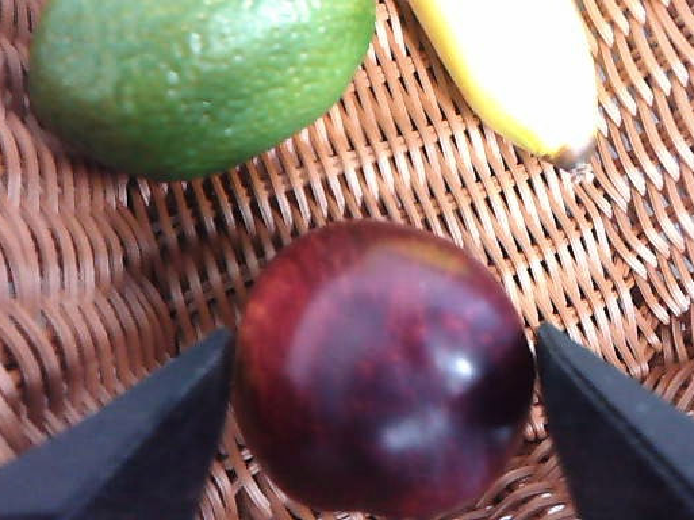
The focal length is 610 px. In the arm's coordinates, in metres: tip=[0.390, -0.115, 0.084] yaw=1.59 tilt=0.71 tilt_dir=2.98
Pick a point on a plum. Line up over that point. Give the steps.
Plum: at (383, 364)
Going straight down, the gripper lands at: (391, 343)
Gap right in the image ≈ -0.004 m
Gap up in the image ≈ -0.005 m
Image right, in the arm's axes = (cos(yaw), sin(yaw)) = (cos(1.59), sin(1.59)) = (-0.019, 1.000)
Image up, in the arm's axes = (-sin(yaw), cos(yaw)) = (-1.000, -0.019)
Move = gap right · image right + gap up · image up = -0.004 · (-0.019, 1.000) + (-0.005) · (-1.000, -0.019) = (0.005, -0.004) m
New position = tip + move = (0.390, -0.115) + (0.005, -0.004) = (0.395, -0.119) m
Distance to move = √(0.005² + (-0.004)²) = 0.006 m
Lined up to begin with (within 0.02 m)? 0.006 < 0.02, so yes
